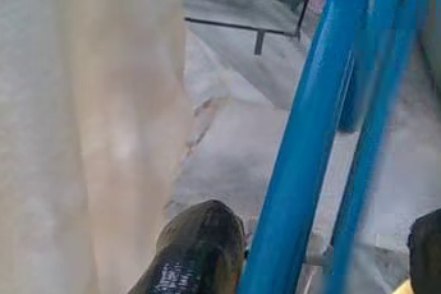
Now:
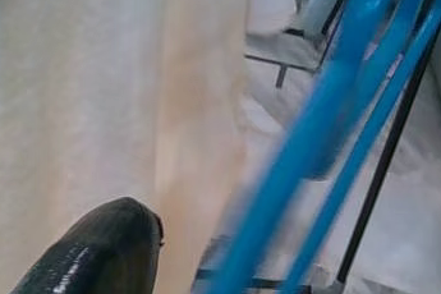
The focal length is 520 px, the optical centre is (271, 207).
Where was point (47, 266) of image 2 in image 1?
on the gripper
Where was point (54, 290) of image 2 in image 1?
on the gripper
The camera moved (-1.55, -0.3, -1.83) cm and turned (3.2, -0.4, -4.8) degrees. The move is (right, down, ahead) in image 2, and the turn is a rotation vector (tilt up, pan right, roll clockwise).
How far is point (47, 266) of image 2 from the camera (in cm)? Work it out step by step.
Match in image 1: it moves with the camera, so can't triangulate
Depth by eye: about 7.2 cm
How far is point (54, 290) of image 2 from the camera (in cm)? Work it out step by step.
Match in image 1: it moves with the camera, so can't triangulate
Depth by eye: about 6.7 cm
